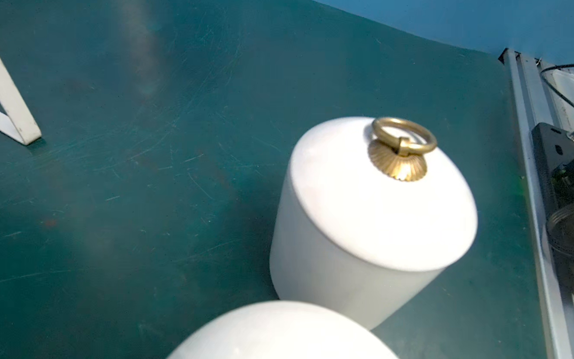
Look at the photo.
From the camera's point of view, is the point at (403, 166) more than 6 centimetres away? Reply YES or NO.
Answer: YES
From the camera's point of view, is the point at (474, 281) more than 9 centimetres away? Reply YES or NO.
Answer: YES
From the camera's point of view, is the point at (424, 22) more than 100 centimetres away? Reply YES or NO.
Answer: NO
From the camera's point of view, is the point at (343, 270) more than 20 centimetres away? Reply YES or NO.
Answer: NO
